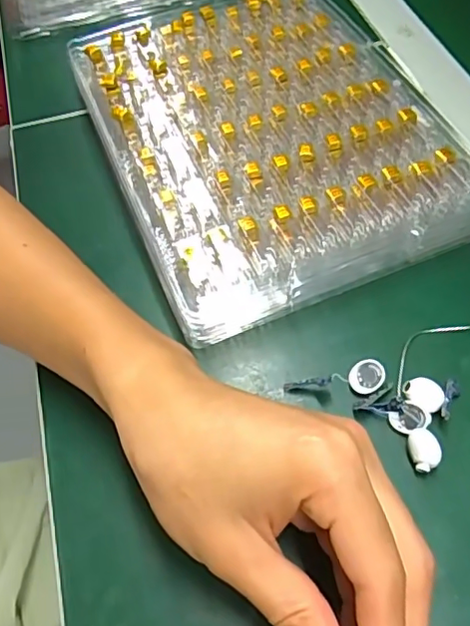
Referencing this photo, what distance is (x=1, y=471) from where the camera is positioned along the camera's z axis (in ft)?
1.49

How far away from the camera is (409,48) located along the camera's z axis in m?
0.45

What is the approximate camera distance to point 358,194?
1.057ft

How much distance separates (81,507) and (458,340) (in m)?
0.21

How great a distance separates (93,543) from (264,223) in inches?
7.14

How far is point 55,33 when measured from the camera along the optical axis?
0.48 meters

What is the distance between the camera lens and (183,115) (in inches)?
14.47

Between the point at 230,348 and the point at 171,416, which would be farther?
the point at 230,348

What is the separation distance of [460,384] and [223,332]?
0.406 feet

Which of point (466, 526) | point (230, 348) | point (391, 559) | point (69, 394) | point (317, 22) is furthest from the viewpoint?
point (317, 22)

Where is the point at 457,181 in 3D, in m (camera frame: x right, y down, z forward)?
(0.128, -0.076, 0.322)

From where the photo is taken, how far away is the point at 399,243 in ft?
1.03

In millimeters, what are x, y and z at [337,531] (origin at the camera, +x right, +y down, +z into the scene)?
(33, 70, 186)

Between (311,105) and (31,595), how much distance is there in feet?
1.25

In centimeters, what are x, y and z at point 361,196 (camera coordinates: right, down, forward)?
(7.3, -6.7, 32.3)

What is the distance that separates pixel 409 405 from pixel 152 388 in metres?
0.13

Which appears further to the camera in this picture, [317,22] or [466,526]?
[317,22]

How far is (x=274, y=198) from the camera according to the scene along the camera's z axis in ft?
1.05

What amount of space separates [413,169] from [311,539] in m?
0.21

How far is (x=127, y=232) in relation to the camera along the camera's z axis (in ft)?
1.16

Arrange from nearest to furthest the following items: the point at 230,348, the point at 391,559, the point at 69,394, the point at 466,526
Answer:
the point at 391,559 → the point at 466,526 → the point at 69,394 → the point at 230,348

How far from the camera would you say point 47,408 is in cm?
28.8
